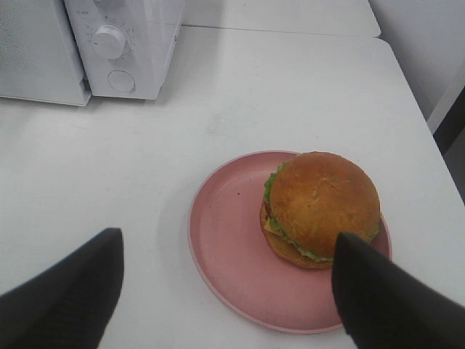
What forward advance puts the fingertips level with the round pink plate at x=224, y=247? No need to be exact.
0.22 meters
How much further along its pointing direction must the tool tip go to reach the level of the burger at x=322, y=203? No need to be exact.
0.18 meters
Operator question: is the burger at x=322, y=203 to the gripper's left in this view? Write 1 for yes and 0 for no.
0
